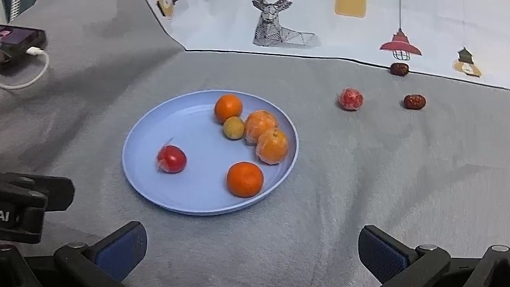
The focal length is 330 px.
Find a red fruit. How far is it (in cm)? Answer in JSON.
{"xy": [172, 159], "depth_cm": 34.3}
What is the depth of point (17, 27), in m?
0.31
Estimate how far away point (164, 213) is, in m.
0.31
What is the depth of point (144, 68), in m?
0.49
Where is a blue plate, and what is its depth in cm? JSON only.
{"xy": [184, 122], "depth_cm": 41.2}
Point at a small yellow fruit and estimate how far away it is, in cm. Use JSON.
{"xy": [233, 127], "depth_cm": 38.4}
